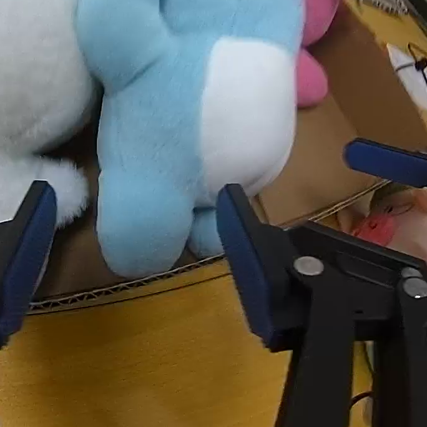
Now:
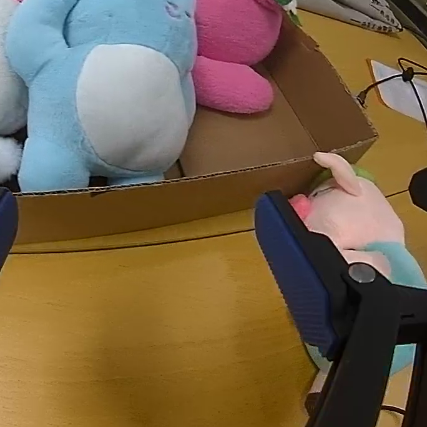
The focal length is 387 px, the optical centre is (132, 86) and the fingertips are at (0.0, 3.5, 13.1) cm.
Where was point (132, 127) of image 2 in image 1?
[260, 158]
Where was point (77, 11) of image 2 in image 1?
out of view
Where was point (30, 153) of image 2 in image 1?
[118, 200]
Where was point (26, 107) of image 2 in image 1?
[96, 120]
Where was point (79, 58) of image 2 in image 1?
[199, 57]
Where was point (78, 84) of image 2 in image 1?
[204, 101]
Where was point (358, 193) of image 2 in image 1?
out of view
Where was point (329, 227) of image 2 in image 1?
[418, 252]
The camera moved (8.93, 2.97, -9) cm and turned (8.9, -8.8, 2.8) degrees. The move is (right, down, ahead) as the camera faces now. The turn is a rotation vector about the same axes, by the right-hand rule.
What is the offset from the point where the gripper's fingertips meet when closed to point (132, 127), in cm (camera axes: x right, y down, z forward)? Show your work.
In image 1: (260, 158)
Lens distortion: small
Without the rotation = (260, 158) rotated by (-8.9, 8.8, -2.8) degrees = (343, 221)
Disparity in x = 343 − 132 = 211 px
Pixels from centre = 343 − 132 = 211 px
Depth = (focal length × move right − pixels from centre × move ahead) / disparity = (387 × 8.93 − 211 × (-9)) / 211 = (3455.91 − (-1899)) / 211 = 5354.91 / 211 = 25.4 cm
Right of the camera = (x − centre x) × depth / focal length = (132 − 132) × 25.4 / 387 = 0.0 cm
Down from the camera = (y − centre y) × depth / focal length = (127 − 86) × 25.4 / 387 = 2.7 cm
From the fingertips = (right, down, depth) − fingertips = (0.0, 2.7, 25.4) − (0.0, 3.5, 13.1) = (0.0, -0.8, 12.3) cm
Between the fingers? no
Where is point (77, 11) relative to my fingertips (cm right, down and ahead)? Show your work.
In image 1: out of view, so can't triangulate
Depth ≈ 26.7 cm
Right of the camera ≈ -3.9 cm
Down from the camera ≈ -5.3 cm
From the fingertips = (right, down, depth) − fingertips = (-3.9, -5.3, 26.7) − (0.0, 3.5, 13.1) = (-3.9, -8.8, 13.6) cm
Between the fingers? no
